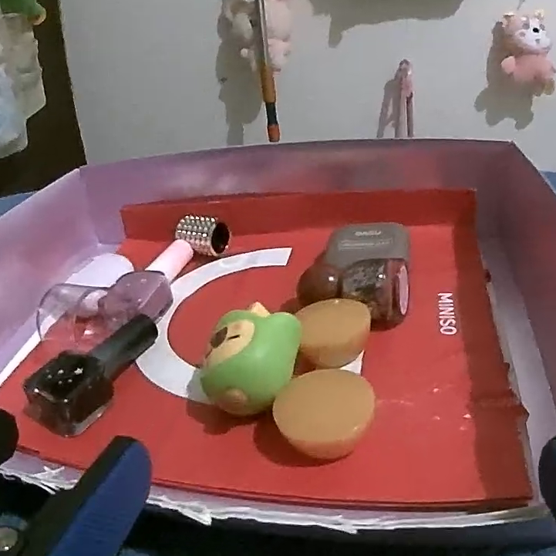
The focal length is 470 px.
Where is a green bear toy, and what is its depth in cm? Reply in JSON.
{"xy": [254, 348], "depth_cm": 17.4}
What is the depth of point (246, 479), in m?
0.16
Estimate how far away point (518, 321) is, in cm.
22.5
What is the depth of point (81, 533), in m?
0.07
